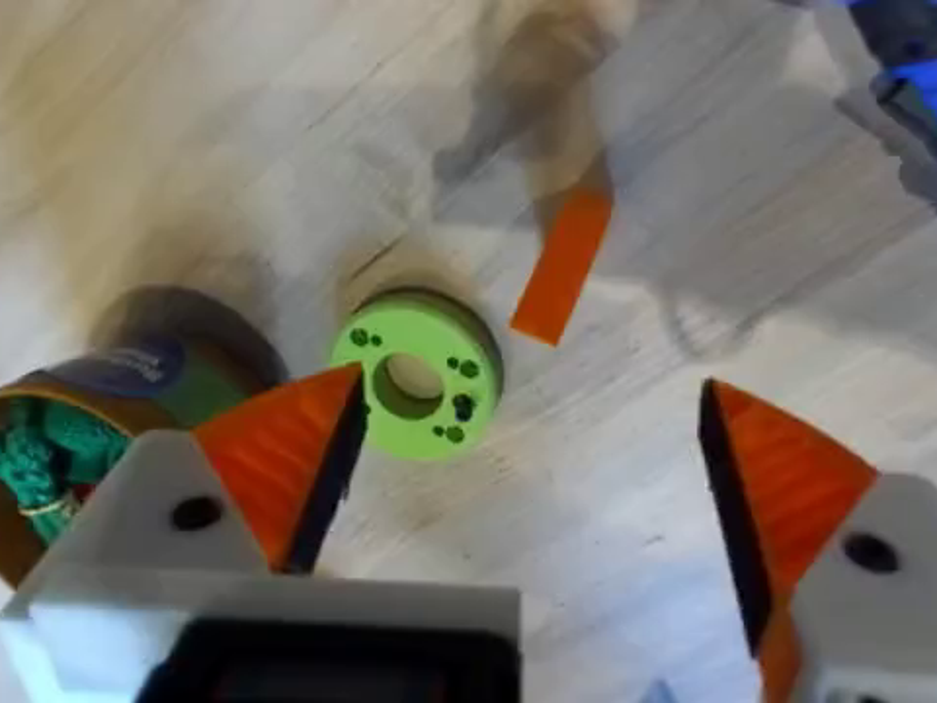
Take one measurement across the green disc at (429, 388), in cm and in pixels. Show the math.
Real span ≈ 8.9 cm
Edges: (387, 294), (457, 451)
Span in pixels = √((457 − 387)² + (451 − 294)²) = 172 px
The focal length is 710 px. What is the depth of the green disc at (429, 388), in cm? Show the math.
Depth = focal length × real span / span in pixels = 710 × 8.9 / 172 = 36.7 cm
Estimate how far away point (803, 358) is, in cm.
33.6
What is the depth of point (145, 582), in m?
0.105
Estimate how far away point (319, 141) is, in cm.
33.1
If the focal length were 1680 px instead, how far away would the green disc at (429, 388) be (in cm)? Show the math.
Depth = focal length × real span / span in pixels = 1680 × 8.9 / 172 = 86.9 cm
